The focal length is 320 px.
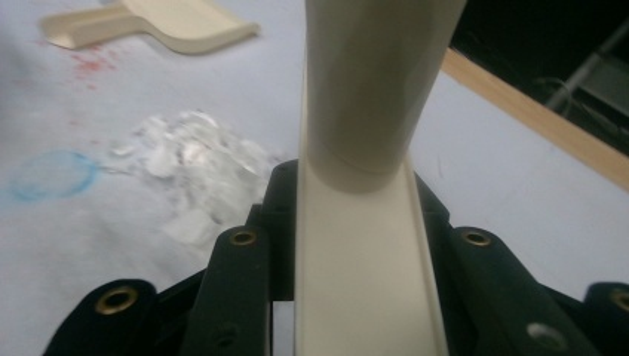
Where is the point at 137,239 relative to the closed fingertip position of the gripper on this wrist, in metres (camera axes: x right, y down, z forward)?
(-0.121, 0.033, 0.091)

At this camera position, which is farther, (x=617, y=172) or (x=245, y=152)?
(x=617, y=172)

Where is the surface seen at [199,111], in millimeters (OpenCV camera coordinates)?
(-101, -58, 283)

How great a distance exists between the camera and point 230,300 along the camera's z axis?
5.6 cm

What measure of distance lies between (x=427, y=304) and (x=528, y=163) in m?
0.304

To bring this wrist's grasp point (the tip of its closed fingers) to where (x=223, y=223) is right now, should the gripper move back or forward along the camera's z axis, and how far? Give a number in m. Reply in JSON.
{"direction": "forward", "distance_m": 0.105}

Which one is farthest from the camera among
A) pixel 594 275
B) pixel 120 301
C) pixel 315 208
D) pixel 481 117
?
pixel 481 117

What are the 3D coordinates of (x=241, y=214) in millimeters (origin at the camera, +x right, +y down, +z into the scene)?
(-51, 25, 224)

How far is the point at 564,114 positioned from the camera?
1381mm

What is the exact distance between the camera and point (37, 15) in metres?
0.332

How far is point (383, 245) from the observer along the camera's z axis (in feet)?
0.247

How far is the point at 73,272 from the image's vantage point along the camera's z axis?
0.187 m

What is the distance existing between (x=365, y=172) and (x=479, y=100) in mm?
339

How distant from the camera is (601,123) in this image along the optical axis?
1.379 meters

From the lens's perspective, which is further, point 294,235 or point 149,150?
point 149,150

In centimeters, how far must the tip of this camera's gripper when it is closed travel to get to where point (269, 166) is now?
15.0

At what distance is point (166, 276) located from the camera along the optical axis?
7.57 inches

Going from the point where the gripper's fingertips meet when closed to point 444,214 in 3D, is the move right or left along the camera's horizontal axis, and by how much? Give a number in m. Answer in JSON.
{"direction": "right", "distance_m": 0.025}

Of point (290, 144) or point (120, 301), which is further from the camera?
point (290, 144)

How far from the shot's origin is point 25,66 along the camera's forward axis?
0.286m

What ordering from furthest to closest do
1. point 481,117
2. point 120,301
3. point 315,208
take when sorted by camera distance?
point 481,117, point 315,208, point 120,301

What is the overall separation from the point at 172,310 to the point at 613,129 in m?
1.924

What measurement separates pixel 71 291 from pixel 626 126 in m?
1.901

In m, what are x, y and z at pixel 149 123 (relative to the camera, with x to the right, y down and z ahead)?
(-0.136, -0.045, 0.265)

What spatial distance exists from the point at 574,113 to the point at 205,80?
1.652 m

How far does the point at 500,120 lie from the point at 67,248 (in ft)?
1.291

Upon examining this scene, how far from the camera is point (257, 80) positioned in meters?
0.322
